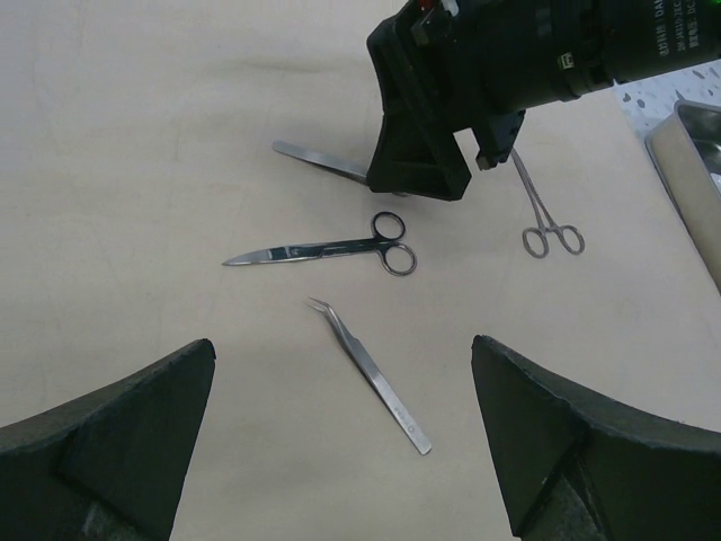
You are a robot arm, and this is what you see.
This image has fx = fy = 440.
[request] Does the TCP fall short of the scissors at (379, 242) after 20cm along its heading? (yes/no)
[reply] No
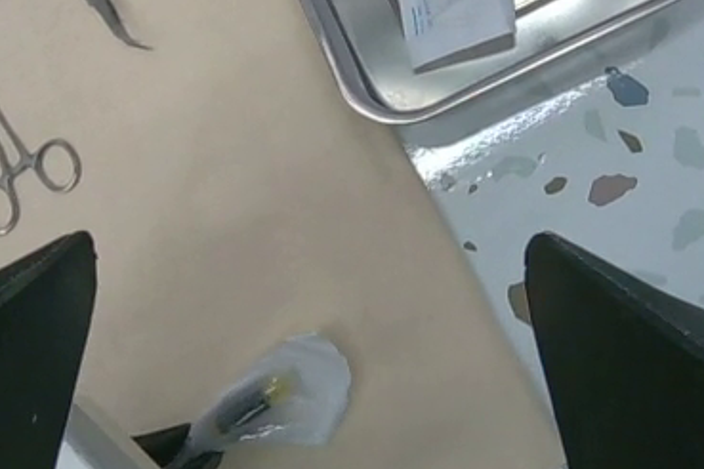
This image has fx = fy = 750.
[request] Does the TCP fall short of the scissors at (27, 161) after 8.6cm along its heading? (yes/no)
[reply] Yes
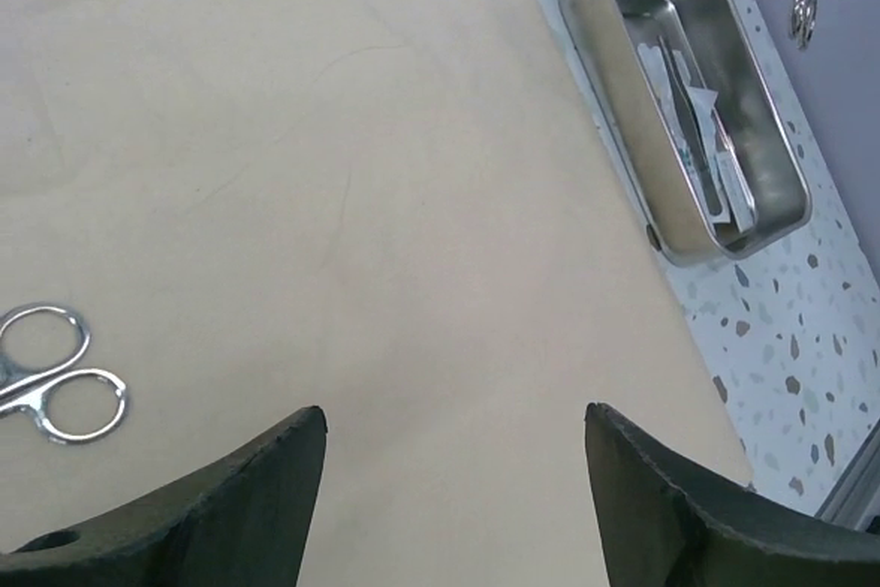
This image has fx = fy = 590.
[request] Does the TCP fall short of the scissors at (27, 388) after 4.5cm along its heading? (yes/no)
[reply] No
